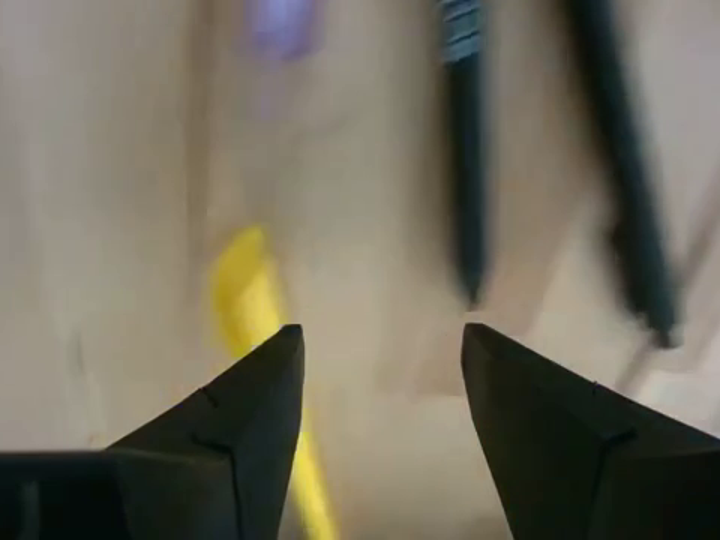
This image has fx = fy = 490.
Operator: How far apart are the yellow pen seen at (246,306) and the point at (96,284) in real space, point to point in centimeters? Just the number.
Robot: 3.9
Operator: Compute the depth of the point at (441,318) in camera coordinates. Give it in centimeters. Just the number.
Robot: 13.5
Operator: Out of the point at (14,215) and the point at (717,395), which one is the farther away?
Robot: point at (717,395)
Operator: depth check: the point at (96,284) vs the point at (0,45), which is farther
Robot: point at (96,284)
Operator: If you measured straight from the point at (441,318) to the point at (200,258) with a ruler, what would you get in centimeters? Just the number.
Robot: 6.6
